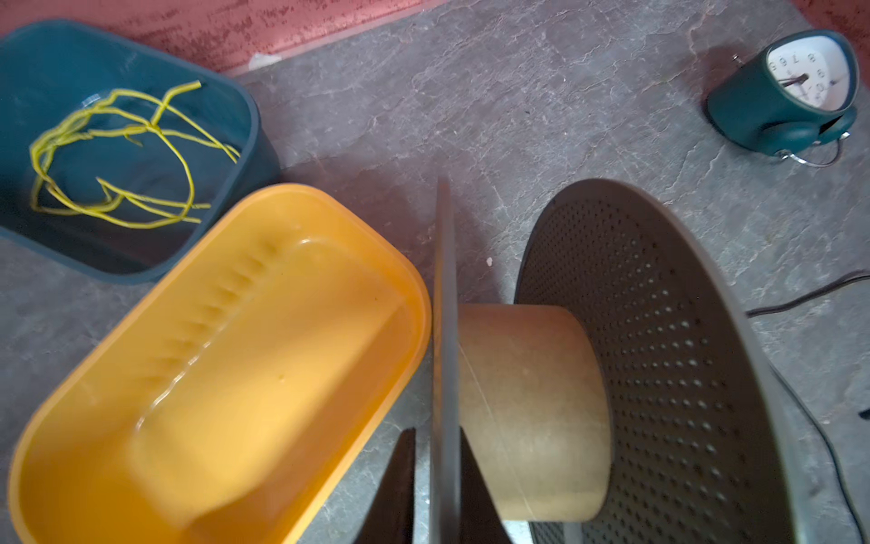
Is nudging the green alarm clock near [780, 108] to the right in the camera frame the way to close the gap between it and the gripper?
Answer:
No.
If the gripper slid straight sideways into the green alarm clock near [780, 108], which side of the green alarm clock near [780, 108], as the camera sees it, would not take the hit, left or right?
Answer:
Right.
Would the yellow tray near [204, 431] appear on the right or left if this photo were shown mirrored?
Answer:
Right.
